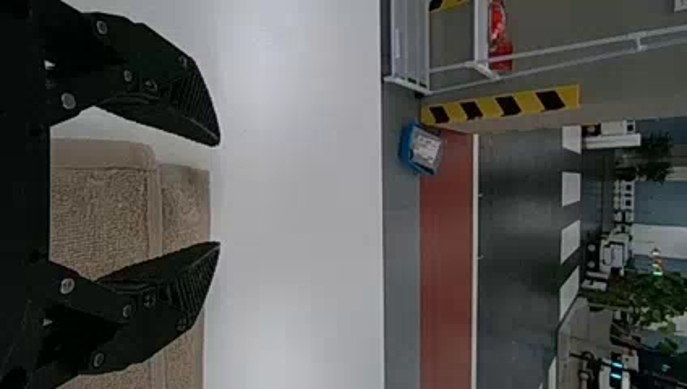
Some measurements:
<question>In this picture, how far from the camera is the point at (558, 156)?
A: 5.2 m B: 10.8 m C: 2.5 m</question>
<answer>A</answer>
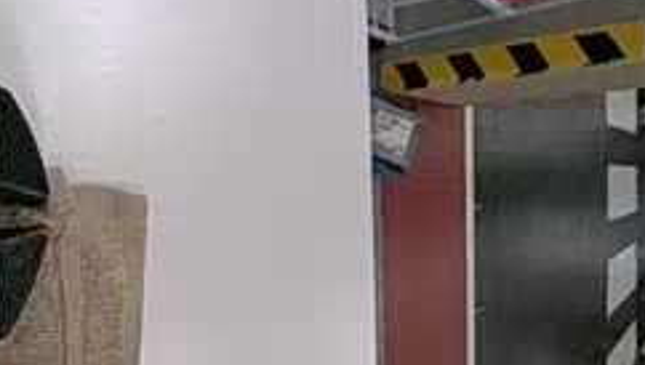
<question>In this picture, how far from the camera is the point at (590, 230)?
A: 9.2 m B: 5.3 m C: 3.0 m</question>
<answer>B</answer>
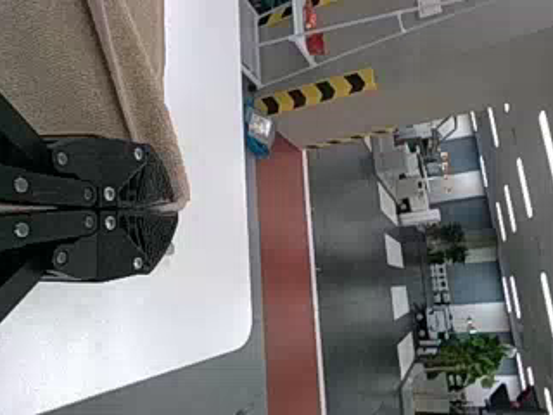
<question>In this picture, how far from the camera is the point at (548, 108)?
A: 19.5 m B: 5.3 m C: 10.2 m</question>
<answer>B</answer>
